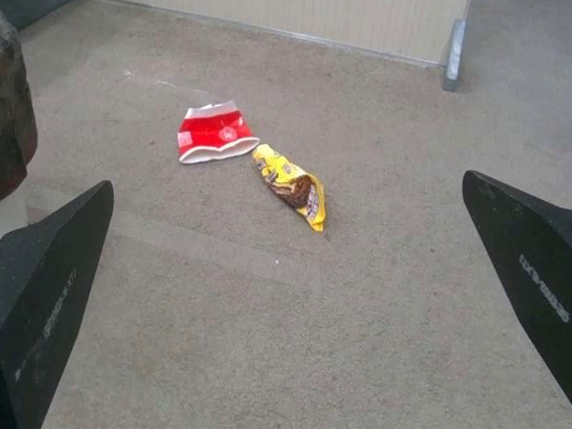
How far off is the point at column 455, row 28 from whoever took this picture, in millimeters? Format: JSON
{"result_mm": 1305}
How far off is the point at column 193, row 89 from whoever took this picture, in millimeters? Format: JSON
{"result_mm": 1090}
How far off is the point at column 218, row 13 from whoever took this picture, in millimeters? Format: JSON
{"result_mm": 1445}
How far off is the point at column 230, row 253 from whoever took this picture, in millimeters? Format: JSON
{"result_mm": 723}
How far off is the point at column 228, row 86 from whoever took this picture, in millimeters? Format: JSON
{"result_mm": 1118}
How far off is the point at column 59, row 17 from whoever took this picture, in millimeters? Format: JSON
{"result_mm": 1330}
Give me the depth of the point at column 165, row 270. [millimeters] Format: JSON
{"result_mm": 676}
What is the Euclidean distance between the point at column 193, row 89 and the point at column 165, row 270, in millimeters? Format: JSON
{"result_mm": 513}
